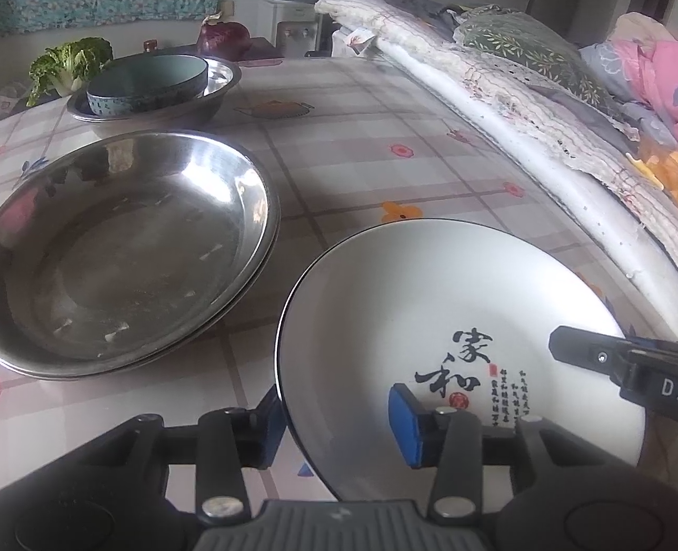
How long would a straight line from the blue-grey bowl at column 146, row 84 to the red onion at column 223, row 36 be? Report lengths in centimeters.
31.1 centimeters.
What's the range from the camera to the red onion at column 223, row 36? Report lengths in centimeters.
55.0 centimeters.
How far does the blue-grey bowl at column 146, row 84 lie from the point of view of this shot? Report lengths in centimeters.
32.2 centimeters.
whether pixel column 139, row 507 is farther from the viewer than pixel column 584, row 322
No.
